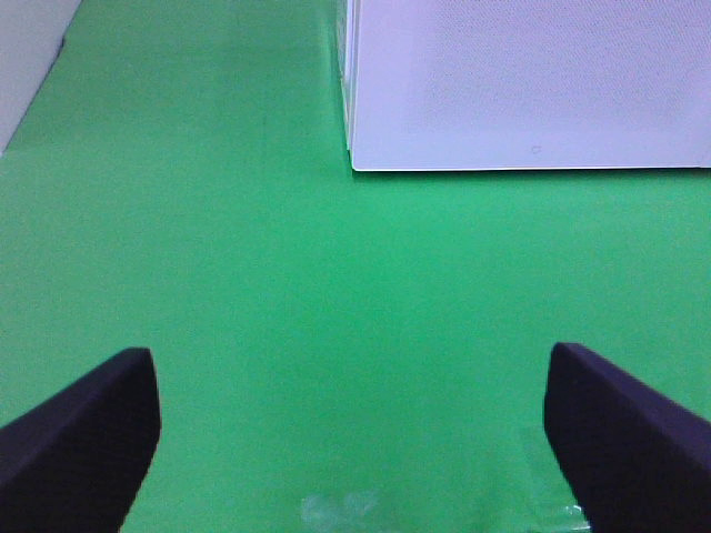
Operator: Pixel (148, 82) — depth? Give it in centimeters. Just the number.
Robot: 62
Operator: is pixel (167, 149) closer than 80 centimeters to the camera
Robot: yes
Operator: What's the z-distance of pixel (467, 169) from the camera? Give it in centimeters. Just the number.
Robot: 53
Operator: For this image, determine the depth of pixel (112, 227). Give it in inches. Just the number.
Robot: 19
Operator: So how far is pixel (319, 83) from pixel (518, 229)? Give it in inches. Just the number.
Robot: 11
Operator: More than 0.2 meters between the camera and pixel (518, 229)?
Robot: yes
